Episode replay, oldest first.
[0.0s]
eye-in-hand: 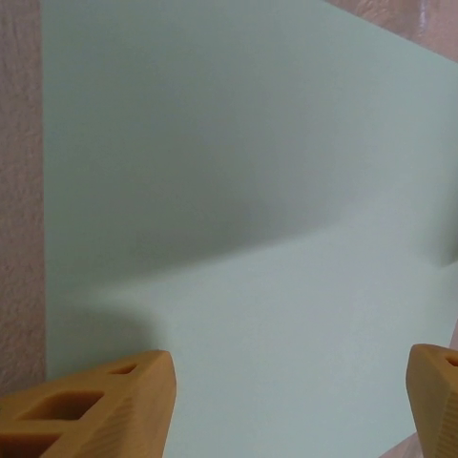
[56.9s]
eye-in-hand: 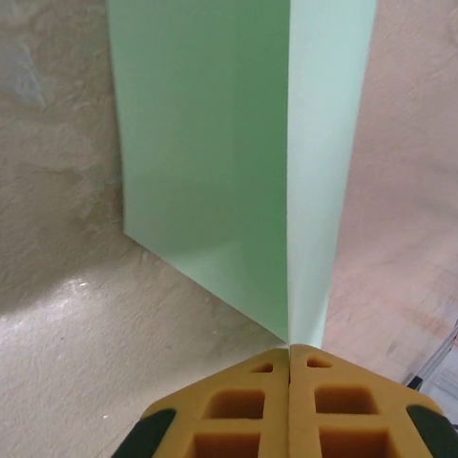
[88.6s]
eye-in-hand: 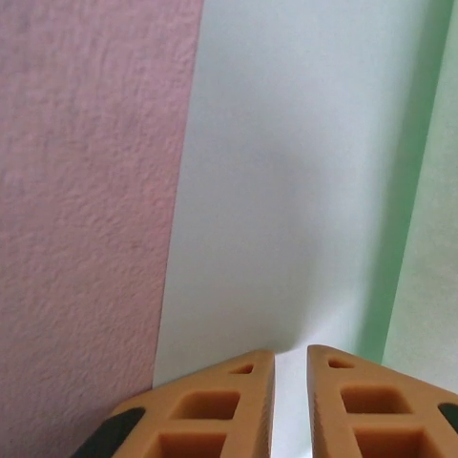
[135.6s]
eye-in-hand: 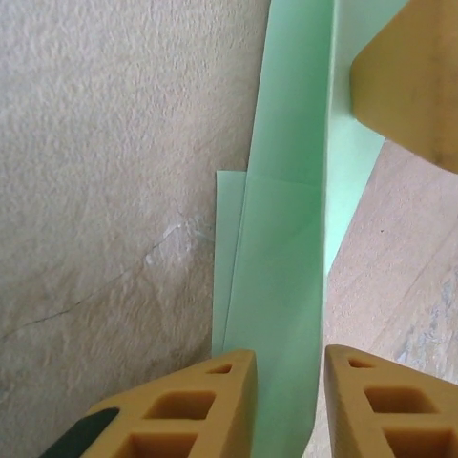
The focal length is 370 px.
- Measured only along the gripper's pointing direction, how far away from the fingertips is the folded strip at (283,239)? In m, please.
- around 0.02 m
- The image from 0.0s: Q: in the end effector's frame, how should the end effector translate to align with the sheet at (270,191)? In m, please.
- left: 0.00 m, up: 0.03 m
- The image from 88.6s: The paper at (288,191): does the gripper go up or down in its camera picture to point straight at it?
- up
